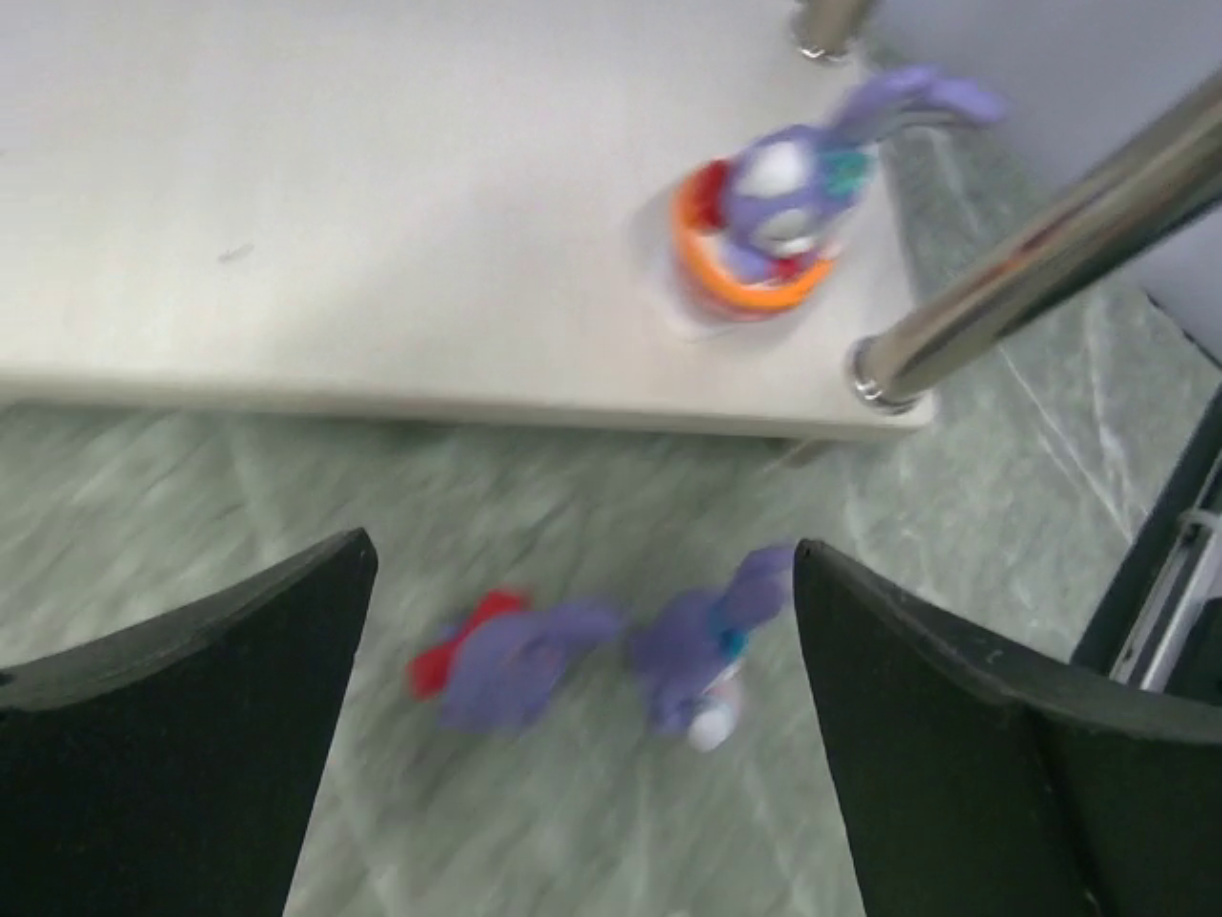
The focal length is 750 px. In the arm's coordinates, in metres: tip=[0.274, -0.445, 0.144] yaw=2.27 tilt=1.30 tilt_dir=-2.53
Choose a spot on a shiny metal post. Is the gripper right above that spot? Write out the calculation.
Shiny metal post: pixel (1159, 180)
Going straight down, the gripper lands at: (509, 621)
Offset right in the image: about 0.116 m
Offset up in the image: about 0.082 m
Image right, in the arm's axes = (cos(yaw), sin(yaw)) = (cos(2.27), sin(2.27)) = (-0.644, 0.765)
Image up, in the arm's axes = (-sin(yaw), cos(yaw)) = (-0.765, -0.644)
Move = offset right * image right + offset up * image up = 0.116 * (-0.644, 0.765) + 0.082 * (-0.765, -0.644) = (-0.137, 0.036) m
Goal = tip + move = (0.274, -0.445) + (-0.137, 0.036) = (0.137, -0.409) m
Length of the move = sqrt((-0.137)^2 + 0.036^2) = 0.142 m
Lined up (within 0.02 m)? 0.142 >= 0.02, so no
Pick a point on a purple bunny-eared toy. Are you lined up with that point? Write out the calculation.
Purple bunny-eared toy: pixel (791, 186)
Going straight down, the gripper lands at: (509, 621)
Offset right in the image: about 0.045 m
Offset up in the image: about 0.093 m
Image right, in the arm's axes = (cos(yaw), sin(yaw)) = (cos(2.27), sin(2.27)) = (-0.644, 0.765)
Image up, in the arm's axes = (-sin(yaw), cos(yaw)) = (-0.765, -0.644)
Move = offset right * image right + offset up * image up = 0.045 * (-0.644, 0.765) + 0.093 * (-0.765, -0.644) = (-0.100, -0.025) m
Goal = tip + move = (0.274, -0.445) + (-0.100, -0.025) = (0.174, -0.470) m
Length of the move = sqrt((-0.100)^2 + (-0.025)^2) = 0.103 m
Lined up (within 0.02 m)? 0.103 >= 0.02, so no
